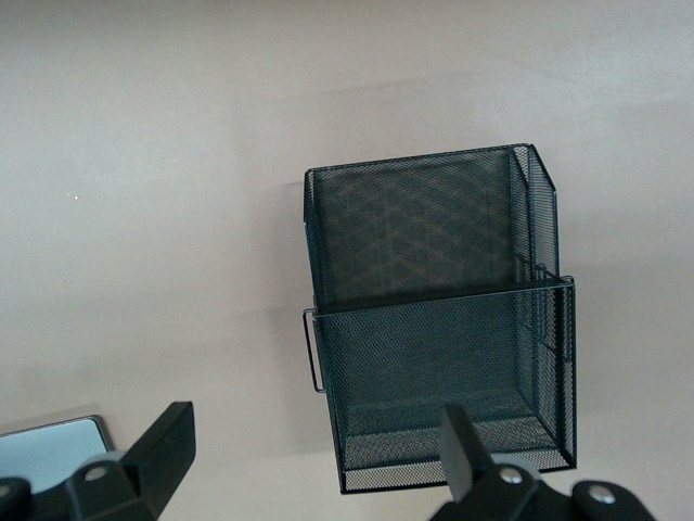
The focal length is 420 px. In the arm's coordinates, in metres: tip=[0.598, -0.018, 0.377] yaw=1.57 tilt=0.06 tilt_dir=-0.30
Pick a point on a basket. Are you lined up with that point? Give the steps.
Basket: at (475, 326)
Where the gripper would land: (343, 259)
Error right in the picture ≈ 0.172 m
Error up in the picture ≈ -0.090 m
Picture right, in the arm's axes = (cos(yaw), sin(yaw)) = (cos(1.57), sin(1.57)) = (0.001, 1.000)
Picture up, in the arm's axes = (-sin(yaw), cos(yaw)) = (-1.000, 0.001)
Move = error right · picture right + error up · picture up = 0.172 · (0.001, 1.000) + (-0.090) · (-1.000, 0.001) = (0.090, 0.172) m
Target = tip + move = (0.598, -0.018) + (0.090, 0.172) = (0.688, 0.154) m
Length of the move = √(0.090² + 0.172²) = 0.194 m
Lined up (within 0.02 m)? 0.194 ≥ 0.02, so no
